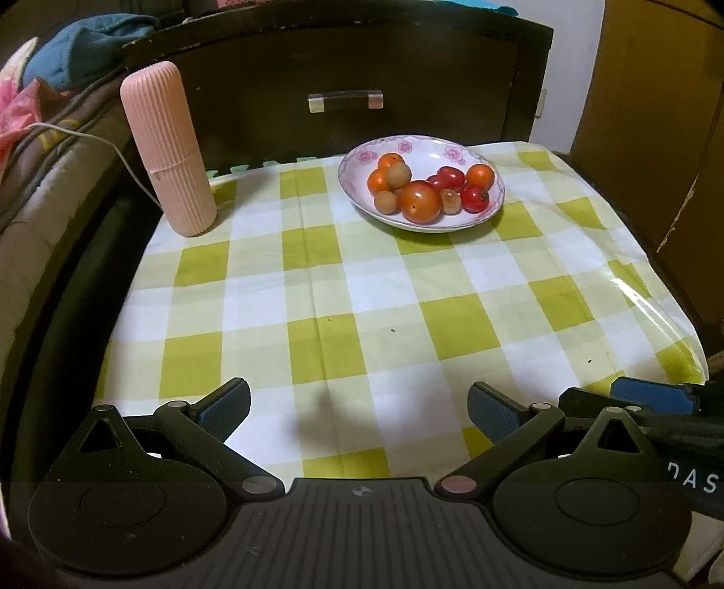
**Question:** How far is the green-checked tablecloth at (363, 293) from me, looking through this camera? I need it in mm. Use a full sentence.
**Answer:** Measured from the camera, the green-checked tablecloth at (363, 293) is 299 millimeters away.

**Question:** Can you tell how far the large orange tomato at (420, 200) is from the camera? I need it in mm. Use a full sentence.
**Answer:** The large orange tomato at (420, 200) has a depth from the camera of 318 millimeters.

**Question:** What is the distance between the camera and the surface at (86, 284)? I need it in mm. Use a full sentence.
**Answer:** By my estimate, the surface at (86, 284) is 261 millimeters from the camera.

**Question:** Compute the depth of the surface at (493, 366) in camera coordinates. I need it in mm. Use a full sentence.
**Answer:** The surface at (493, 366) sits 256 millimeters from the camera.

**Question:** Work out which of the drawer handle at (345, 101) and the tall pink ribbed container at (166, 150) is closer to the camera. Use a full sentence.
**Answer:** Of the drawer handle at (345, 101) and the tall pink ribbed container at (166, 150), the shallower in depth is the tall pink ribbed container.

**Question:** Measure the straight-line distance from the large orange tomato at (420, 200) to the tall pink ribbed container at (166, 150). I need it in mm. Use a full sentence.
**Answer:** The vector from the large orange tomato at (420, 200) to the tall pink ribbed container at (166, 150) has a length of 250 millimeters.

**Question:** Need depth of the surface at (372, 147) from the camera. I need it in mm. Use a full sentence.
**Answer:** From the viewpoint of this photo, the surface at (372, 147) is 393 millimeters away.

